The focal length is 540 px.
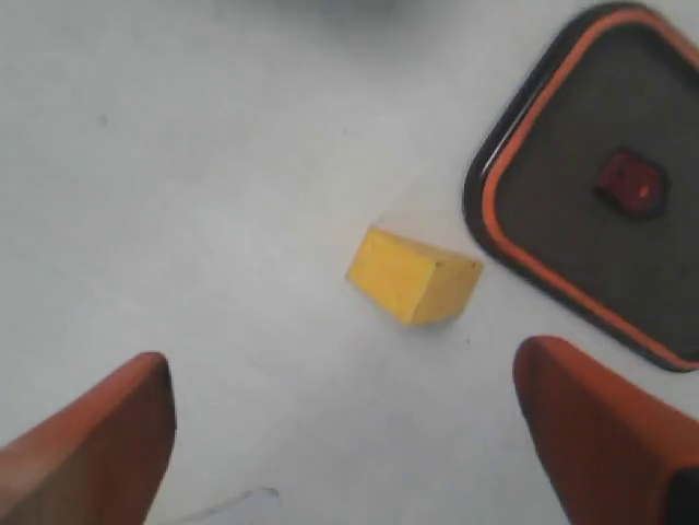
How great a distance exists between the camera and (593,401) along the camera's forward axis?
92 millimetres

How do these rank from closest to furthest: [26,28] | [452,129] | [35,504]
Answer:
1. [35,504]
2. [26,28]
3. [452,129]

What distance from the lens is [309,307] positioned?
282 millimetres

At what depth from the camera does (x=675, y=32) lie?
0.287m

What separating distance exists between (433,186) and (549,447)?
0.616 feet

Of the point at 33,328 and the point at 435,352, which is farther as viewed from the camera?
the point at 435,352

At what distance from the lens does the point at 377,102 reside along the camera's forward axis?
0.267 metres

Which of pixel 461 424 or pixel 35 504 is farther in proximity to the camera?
pixel 461 424

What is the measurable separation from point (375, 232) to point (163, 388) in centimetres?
17.4

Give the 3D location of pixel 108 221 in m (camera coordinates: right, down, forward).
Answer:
(-0.110, -0.008, 0.250)

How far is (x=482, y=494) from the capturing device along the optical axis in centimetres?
33.9

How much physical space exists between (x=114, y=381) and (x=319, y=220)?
17.8cm

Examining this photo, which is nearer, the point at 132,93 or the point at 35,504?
the point at 35,504

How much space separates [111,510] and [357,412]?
224 mm

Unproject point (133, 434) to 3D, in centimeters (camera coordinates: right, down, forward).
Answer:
(-3.9, 3.6, 9.9)

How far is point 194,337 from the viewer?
0.272 meters

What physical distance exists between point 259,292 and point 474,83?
0.153 metres

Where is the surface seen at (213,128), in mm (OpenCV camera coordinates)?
(-62, -52, 252)

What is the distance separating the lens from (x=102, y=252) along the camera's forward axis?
9.93 inches

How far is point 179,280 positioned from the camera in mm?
263

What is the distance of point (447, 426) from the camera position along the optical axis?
0.321 metres

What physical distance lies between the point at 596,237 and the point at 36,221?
11.46 inches

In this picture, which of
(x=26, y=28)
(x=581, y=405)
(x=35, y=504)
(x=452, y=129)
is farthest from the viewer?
(x=452, y=129)
